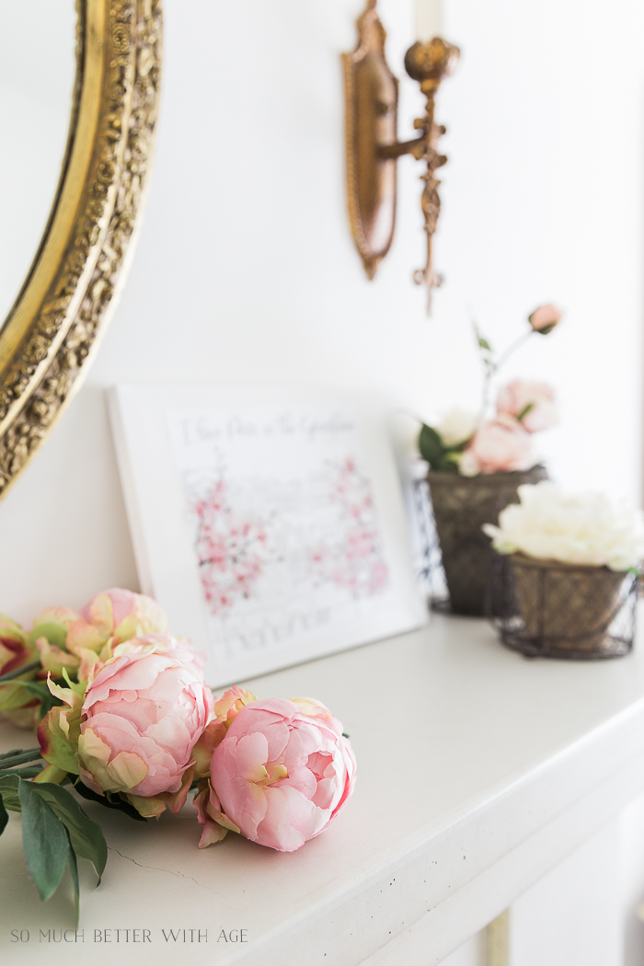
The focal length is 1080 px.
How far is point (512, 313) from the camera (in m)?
1.13
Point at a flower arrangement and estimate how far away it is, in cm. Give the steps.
Pixel: (507, 420)
Endpoints: (454, 472), (561, 312)
Apparent size = √((561 − 454)² + (472 − 312)²) = 192 px
Actual size ≈ 16.8 cm
Distance = focal length × actual size / apparent size = 1080 × 16.8 / 192 = 94.5 cm
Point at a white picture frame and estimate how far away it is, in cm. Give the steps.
Pixel: (265, 521)
Endpoints: (114, 387), (392, 634)
Apparent size = √((392 − 114)² + (634 − 387)²) = 372 px
Actual size ≈ 28.1 cm
Distance = focal length × actual size / apparent size = 1080 × 28.1 / 372 = 81.6 cm
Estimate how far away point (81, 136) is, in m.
0.72
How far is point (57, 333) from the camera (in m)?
0.70
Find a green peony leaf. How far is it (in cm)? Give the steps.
Pixel: (42, 841)
Endpoints: (30, 781), (52, 894)
Apparent size = √((52 − 30)² + (894 − 781)²) = 115 px
Actual size ≈ 5.4 cm
Distance = focal length × actual size / apparent size = 1080 × 5.4 / 115 = 50.7 cm
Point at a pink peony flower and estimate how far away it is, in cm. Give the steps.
Pixel: (143, 719)
Endpoints: (120, 791), (168, 638)
Apparent size = √((168 − 120)² + (791 − 638)²) = 160 px
Actual size ≈ 8.1 cm
Distance = focal length × actual size / apparent size = 1080 × 8.1 / 160 = 54.7 cm
